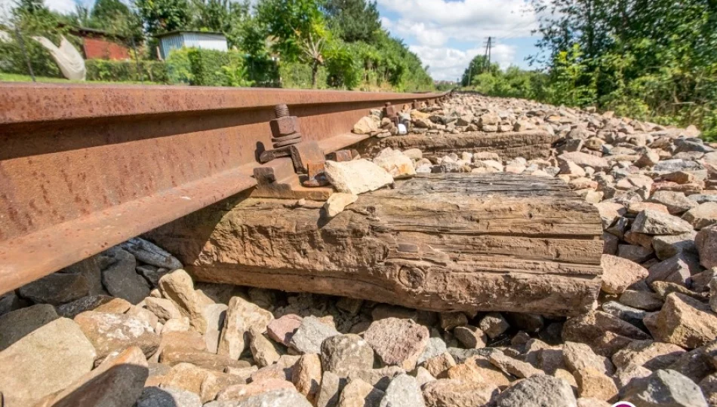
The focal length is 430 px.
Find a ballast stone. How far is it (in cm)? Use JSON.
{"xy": [356, 175], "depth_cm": 59.3}
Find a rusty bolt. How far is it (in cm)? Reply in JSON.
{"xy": [284, 127], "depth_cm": 63.0}
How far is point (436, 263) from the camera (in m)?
0.56
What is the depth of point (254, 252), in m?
0.60
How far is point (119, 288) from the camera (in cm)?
58.5
